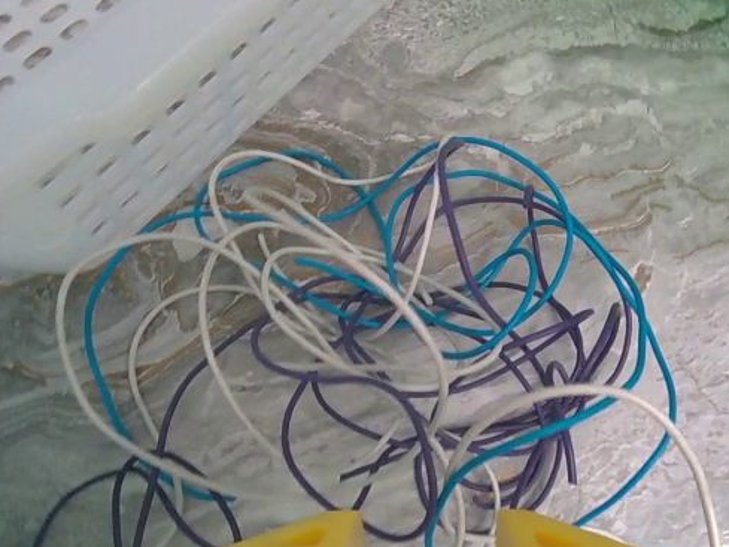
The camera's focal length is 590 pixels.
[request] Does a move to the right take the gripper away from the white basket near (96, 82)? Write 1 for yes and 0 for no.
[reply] 1
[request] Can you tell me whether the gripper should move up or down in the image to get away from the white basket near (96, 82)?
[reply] Down.
